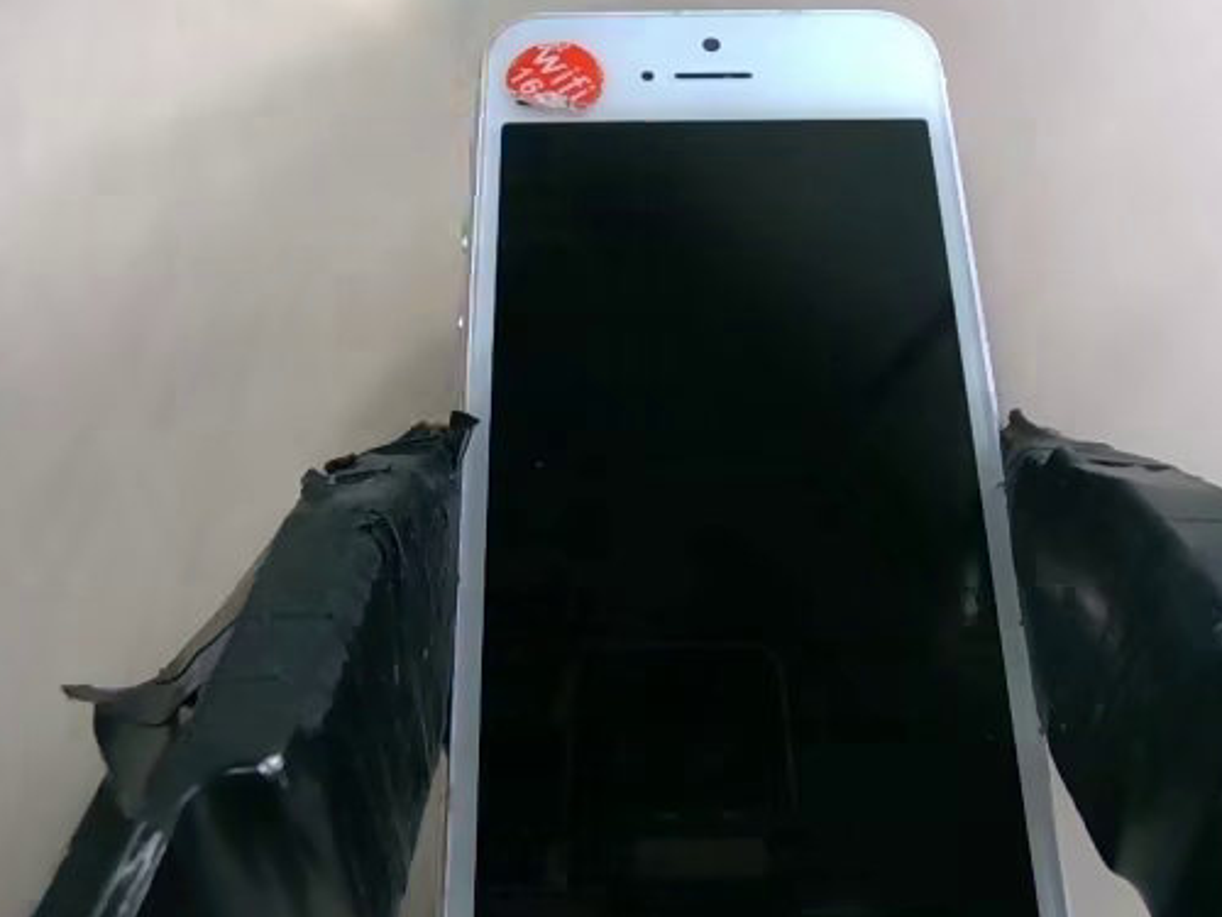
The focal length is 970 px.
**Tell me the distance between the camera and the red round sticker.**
4.9 inches

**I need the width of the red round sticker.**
0.5 inches

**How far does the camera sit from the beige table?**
5.4 inches

